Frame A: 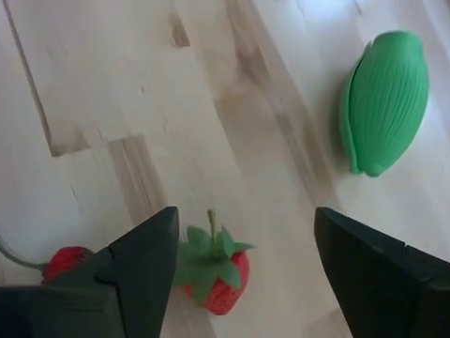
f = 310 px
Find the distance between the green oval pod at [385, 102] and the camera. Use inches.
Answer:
Close to 7.0 inches.
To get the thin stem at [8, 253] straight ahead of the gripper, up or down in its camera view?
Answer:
Head down to aim at the thin stem at [8, 253].
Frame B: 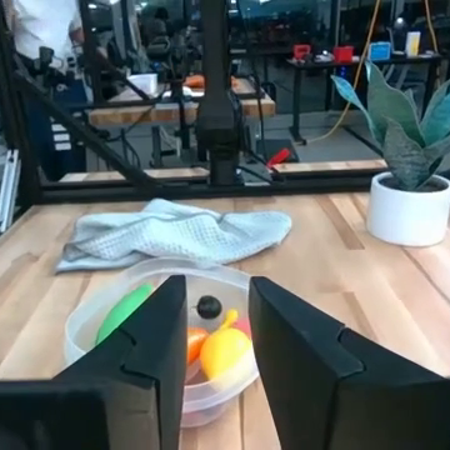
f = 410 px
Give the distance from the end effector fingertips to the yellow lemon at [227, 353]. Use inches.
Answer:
My estimate: 8.8 inches.
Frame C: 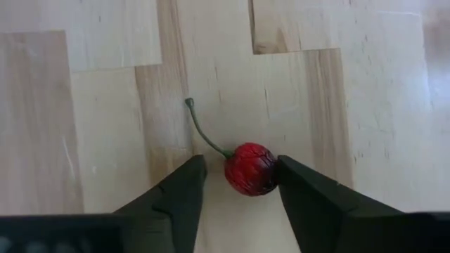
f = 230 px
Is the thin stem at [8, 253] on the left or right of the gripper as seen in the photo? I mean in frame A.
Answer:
Left, as far as I can tell.
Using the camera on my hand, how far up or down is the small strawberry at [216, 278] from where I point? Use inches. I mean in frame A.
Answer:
Around 1.1 inches down, I think.
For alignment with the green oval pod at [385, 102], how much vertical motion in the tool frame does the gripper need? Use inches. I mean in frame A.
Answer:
Looks like 1.2 inches up.
